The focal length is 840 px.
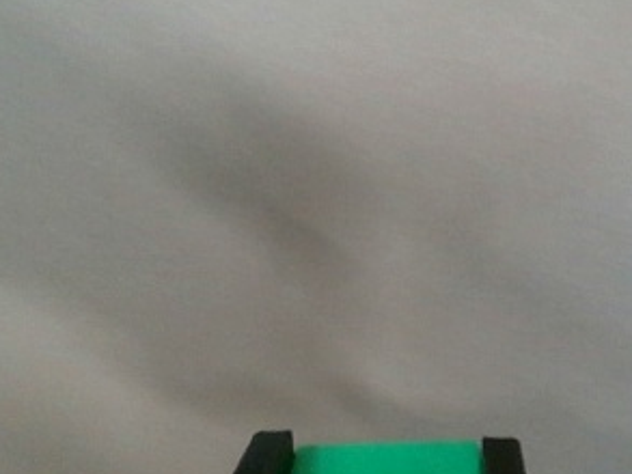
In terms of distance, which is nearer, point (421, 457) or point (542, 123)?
point (421, 457)

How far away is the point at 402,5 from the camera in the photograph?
0.180 meters

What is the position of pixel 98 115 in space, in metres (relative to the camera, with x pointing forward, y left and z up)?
(0.194, 0.048, 0.027)

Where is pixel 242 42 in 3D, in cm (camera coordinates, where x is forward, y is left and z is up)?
(18.6, 1.6, 4.3)

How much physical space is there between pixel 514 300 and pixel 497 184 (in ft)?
0.095

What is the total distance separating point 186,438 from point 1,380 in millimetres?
46

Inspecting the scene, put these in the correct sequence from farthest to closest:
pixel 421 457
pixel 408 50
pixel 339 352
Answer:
1. pixel 339 352
2. pixel 408 50
3. pixel 421 457

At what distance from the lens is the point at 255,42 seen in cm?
18.6

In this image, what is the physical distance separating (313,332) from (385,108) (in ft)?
0.185

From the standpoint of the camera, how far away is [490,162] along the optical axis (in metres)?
0.188

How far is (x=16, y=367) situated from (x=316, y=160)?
0.089 m

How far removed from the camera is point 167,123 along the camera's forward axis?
193mm

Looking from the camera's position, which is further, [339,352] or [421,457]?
[339,352]

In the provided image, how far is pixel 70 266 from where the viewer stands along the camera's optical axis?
0.671 ft

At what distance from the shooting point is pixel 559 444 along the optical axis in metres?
0.205

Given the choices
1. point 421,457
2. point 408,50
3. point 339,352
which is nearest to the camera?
point 421,457

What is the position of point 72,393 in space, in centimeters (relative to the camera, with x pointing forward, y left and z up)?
(21.4, 5.8, -3.8)

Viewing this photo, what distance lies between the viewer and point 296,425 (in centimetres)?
21.0

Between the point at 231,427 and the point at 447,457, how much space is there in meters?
0.080

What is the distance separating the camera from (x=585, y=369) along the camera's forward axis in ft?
0.653

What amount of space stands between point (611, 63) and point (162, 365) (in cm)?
12.7

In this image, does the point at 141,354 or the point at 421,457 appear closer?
the point at 421,457

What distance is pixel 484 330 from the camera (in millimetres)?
199
